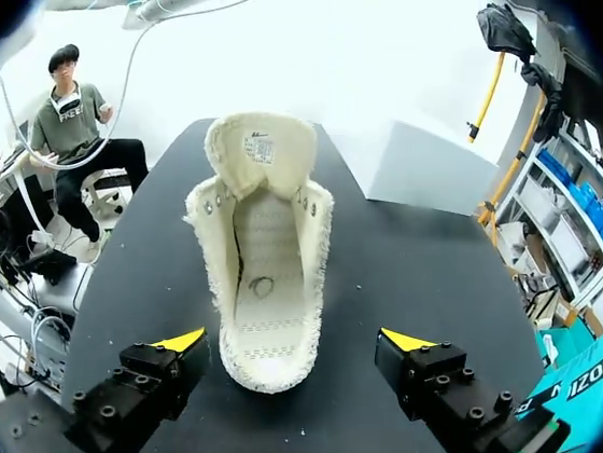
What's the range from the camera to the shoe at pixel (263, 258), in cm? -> Around 22.9 centimetres.
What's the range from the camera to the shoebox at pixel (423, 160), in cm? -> Around 29.4 centimetres.
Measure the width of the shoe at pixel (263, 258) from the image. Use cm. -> I'd say 8.5 centimetres.
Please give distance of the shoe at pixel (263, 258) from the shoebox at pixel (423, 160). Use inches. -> Straight line: 11.3 inches.
